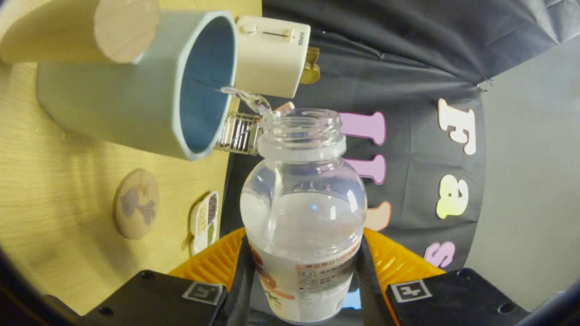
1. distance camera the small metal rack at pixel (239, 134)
approximately 0.395 m
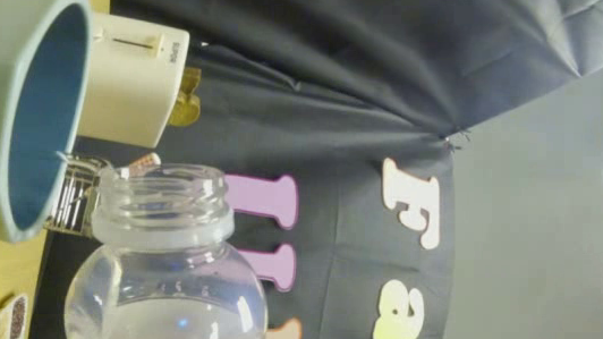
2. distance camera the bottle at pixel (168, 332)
approximately 0.082 m
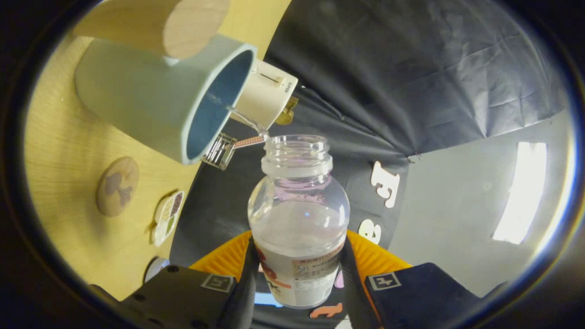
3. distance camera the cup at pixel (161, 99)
approximately 0.046 m
